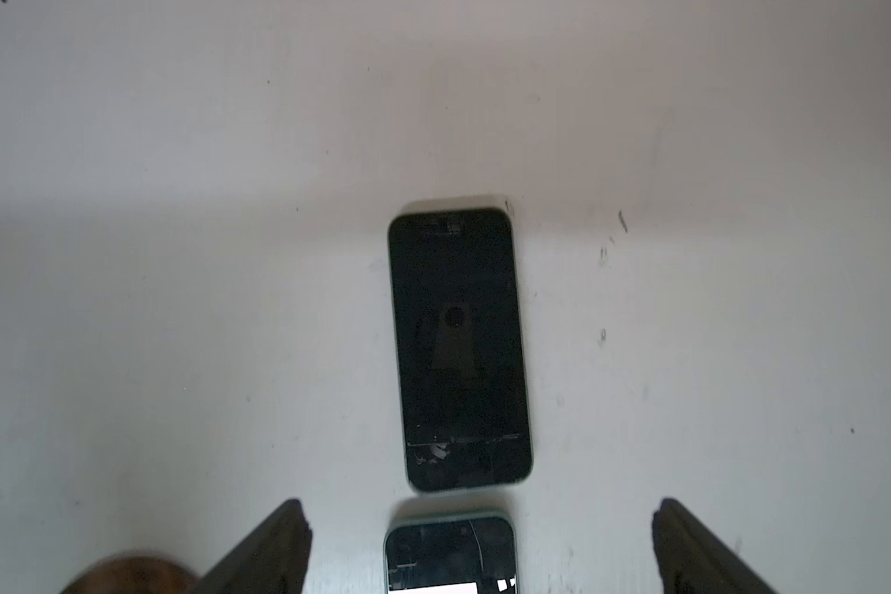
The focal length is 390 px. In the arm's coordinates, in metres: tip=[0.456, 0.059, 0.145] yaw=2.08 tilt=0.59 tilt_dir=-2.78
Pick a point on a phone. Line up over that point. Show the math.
Phone: at (464, 411)
Where the gripper would land: (453, 421)
Gap right in the picture ≈ 0.007 m
Gap up in the picture ≈ 0.006 m
Picture right, in the arm's axes = (cos(yaw), sin(yaw)) = (cos(2.08), sin(2.08)) = (-0.487, 0.873)
Picture up, in the arm's axes = (-sin(yaw), cos(yaw)) = (-0.873, -0.487)
Move = gap right × picture right + gap up × picture up = 0.007 × (-0.487, 0.873) + 0.006 × (-0.873, -0.487) = (-0.009, 0.003) m
Target = tip + move = (0.456, 0.059) + (-0.009, 0.003) = (0.447, 0.062) m
Distance to move = √((-0.009)² + 0.003²) = 0.009 m
Lined up already (within 0.02 m)? 0.009 < 0.02, so yes
